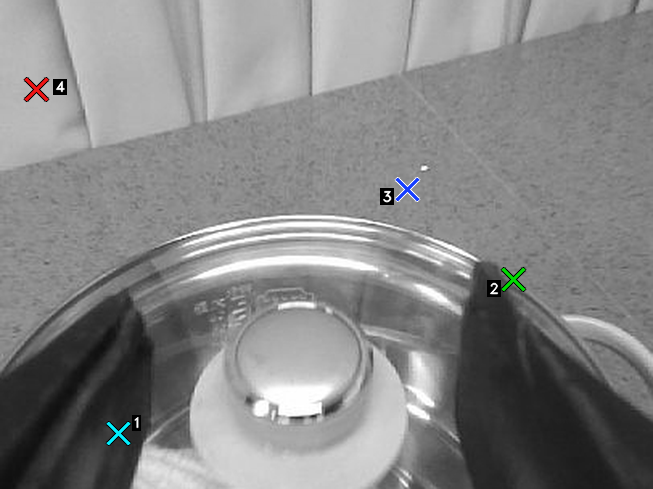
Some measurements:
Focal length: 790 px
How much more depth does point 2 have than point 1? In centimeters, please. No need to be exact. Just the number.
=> 42
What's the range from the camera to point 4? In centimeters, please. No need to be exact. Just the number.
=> 56
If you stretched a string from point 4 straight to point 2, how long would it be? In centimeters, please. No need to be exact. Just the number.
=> 36
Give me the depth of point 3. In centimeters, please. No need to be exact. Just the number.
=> 59
